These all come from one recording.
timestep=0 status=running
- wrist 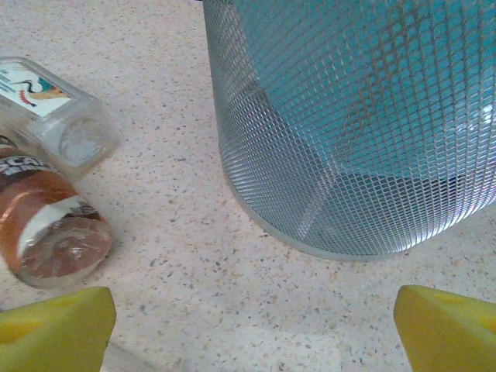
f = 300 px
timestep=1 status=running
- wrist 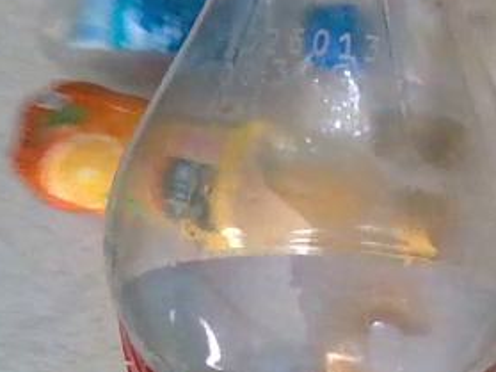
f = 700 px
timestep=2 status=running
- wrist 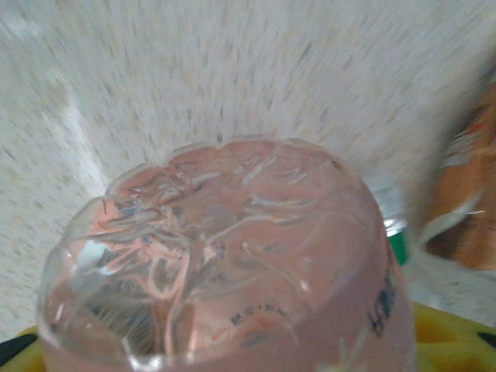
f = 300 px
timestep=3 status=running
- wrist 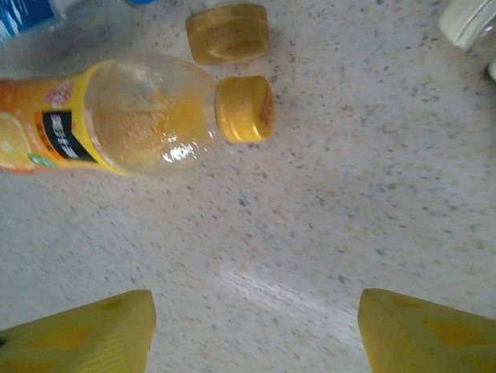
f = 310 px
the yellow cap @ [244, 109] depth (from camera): 13.4 cm
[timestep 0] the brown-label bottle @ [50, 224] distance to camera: 16.5 cm
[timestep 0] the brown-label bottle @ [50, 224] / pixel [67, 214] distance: 1.0 cm
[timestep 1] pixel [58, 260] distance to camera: 38.8 cm
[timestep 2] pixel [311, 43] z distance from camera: 18.1 cm
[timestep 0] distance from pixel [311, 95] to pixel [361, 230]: 9.8 cm
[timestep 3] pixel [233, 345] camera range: 20.9 cm
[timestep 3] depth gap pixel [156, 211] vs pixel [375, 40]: 6.9 cm
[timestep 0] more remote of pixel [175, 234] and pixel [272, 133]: pixel [175, 234]
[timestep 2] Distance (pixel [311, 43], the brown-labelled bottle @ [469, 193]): 12.2 cm
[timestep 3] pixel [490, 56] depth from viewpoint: 11.5 cm
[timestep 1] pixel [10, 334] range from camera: 39.3 cm
